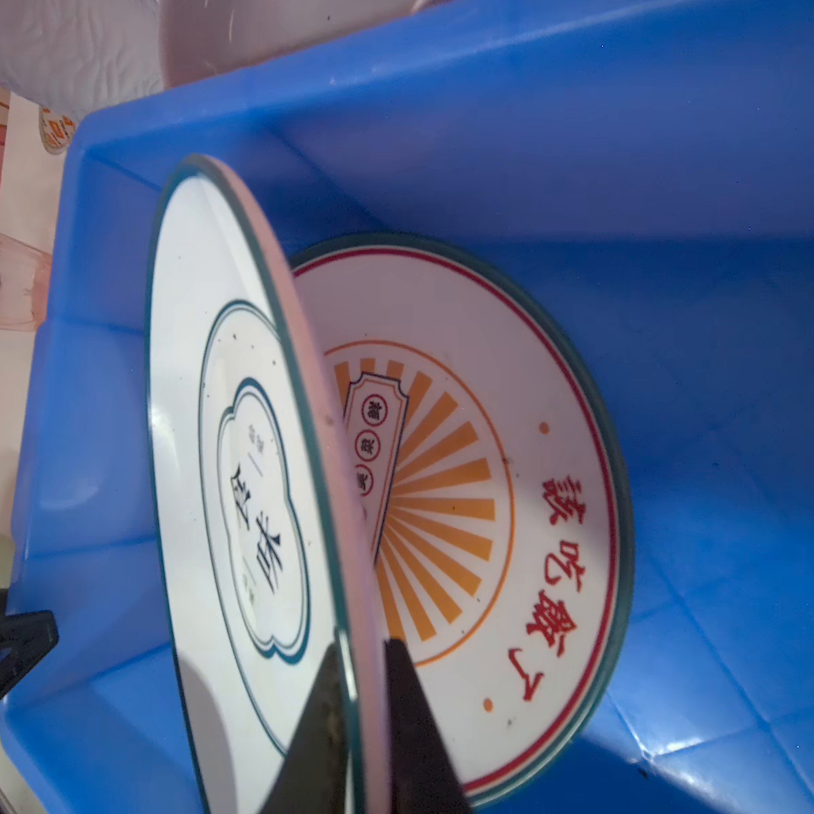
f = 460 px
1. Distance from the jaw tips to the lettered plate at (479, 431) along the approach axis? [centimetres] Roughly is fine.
8cm
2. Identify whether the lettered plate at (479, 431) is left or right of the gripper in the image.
Right
